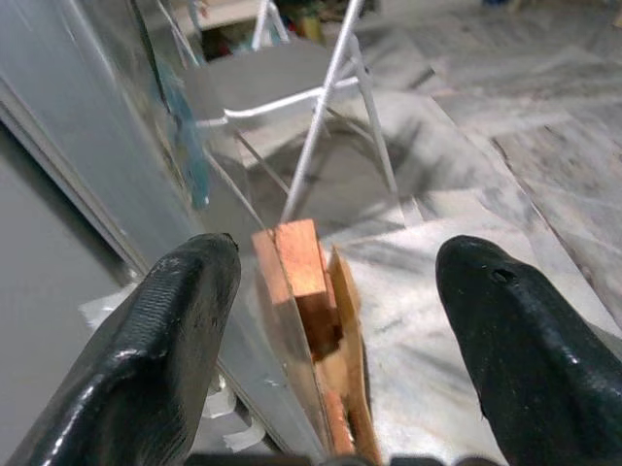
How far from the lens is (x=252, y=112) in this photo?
86.9 centimetres

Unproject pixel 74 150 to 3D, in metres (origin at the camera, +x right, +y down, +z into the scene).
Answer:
(-0.080, -0.027, 0.132)

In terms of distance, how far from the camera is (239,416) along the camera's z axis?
0.330 meters

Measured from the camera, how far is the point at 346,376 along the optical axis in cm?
81.9

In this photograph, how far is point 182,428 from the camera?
0.068 m

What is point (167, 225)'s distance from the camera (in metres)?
0.166

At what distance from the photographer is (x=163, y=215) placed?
164mm

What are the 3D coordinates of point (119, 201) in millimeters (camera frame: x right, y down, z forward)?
(-74, -11, 150)

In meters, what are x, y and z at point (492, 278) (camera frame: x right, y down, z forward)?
(0.034, 0.009, 0.075)

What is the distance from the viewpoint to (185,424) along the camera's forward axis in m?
0.069

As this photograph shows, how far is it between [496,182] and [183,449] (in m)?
1.278

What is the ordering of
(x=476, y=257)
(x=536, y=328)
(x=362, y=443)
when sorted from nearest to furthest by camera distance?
(x=536, y=328) → (x=476, y=257) → (x=362, y=443)

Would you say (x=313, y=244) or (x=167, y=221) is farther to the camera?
(x=313, y=244)

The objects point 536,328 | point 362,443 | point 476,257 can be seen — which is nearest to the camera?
point 536,328

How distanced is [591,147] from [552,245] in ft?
1.533

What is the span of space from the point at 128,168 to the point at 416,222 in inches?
41.03

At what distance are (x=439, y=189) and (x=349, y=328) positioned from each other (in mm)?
565

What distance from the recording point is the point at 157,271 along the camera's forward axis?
0.072 metres

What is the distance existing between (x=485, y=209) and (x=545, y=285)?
1.148 meters

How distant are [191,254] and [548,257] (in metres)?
1.086

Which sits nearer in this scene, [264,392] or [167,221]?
[167,221]

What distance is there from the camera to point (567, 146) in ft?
4.143

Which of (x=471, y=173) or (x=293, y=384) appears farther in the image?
(x=471, y=173)
